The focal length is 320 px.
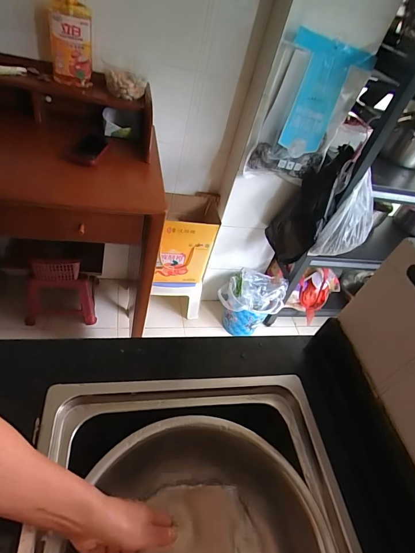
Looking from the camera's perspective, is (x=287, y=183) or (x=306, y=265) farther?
(x=306, y=265)

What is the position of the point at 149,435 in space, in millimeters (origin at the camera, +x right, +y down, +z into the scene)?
(-83, 225, 458)

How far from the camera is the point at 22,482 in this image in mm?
296

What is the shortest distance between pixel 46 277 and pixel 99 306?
353mm

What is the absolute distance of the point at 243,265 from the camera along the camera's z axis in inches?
62.30

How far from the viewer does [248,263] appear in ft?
5.216

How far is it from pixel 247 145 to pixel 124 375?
1.005m

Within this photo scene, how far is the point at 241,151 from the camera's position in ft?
4.104

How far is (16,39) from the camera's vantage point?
879mm

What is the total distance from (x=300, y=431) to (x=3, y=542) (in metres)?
0.410

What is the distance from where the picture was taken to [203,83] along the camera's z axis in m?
1.056

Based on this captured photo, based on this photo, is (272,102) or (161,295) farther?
(161,295)

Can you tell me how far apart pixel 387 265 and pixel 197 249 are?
2.774 feet

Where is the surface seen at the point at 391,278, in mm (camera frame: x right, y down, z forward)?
(287, 3, 504)

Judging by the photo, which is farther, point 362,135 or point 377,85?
point 377,85

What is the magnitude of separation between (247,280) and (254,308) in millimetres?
144

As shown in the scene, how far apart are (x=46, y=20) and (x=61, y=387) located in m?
0.903

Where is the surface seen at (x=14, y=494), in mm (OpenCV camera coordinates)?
(-175, 197, 292)

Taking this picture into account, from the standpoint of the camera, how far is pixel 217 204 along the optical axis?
1.346m

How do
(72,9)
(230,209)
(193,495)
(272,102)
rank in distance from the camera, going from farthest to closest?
(230,209) → (272,102) → (72,9) → (193,495)

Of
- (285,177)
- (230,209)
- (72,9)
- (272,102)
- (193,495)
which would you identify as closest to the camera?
(193,495)

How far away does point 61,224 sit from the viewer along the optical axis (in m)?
0.764

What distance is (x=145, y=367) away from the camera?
1.673 ft
